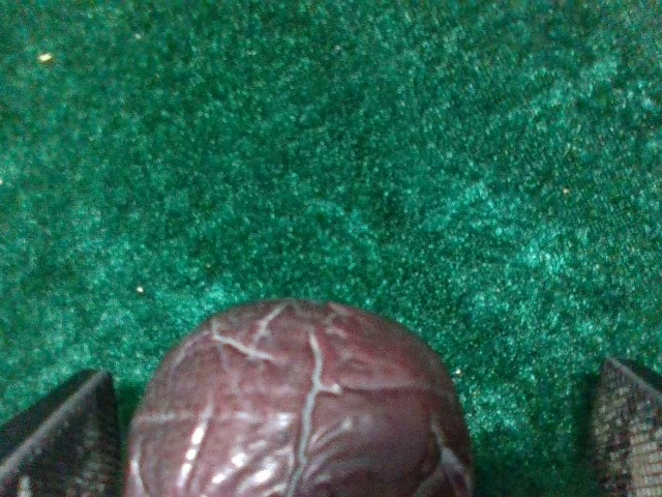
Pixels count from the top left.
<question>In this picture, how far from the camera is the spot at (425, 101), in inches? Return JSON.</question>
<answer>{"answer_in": 5}</answer>
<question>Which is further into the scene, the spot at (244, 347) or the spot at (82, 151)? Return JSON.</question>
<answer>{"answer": "spot at (82, 151)"}</answer>
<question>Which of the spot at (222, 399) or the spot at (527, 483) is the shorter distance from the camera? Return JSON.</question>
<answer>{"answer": "spot at (222, 399)"}</answer>
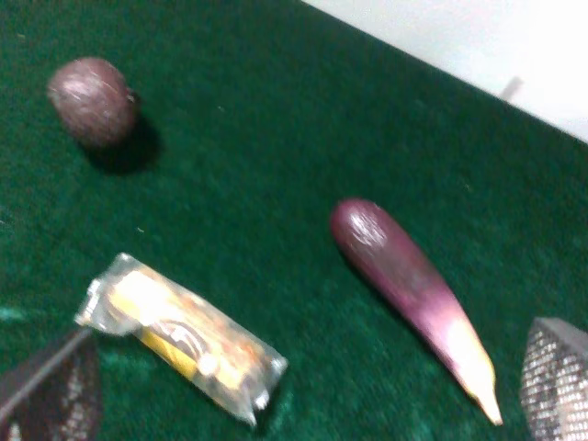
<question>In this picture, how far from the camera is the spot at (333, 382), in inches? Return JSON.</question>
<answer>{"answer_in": 15}</answer>
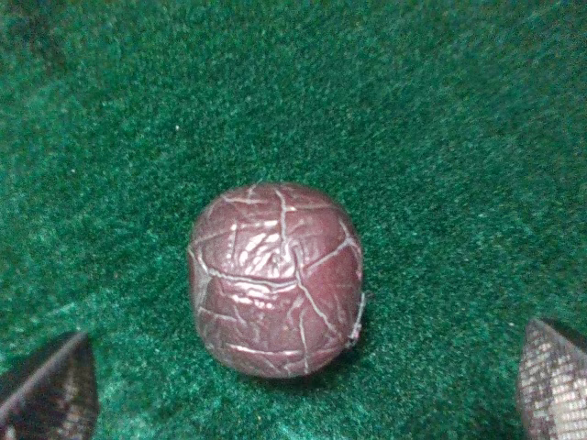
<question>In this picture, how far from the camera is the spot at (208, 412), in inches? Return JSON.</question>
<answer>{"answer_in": 8}</answer>
